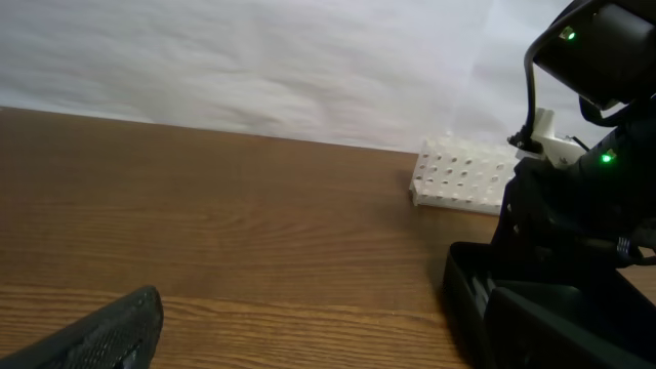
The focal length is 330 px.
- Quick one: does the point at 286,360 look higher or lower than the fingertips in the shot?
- In the shot, the point at 286,360 appears lower than the fingertips.
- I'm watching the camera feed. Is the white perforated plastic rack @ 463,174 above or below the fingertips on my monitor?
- In the image, the white perforated plastic rack @ 463,174 is above the fingertips.
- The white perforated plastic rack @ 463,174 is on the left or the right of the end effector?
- Right for the white perforated plastic rack @ 463,174.
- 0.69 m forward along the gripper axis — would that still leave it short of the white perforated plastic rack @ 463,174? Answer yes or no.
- no
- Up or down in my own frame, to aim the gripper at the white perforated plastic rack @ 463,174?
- It's down in the gripper's frame.
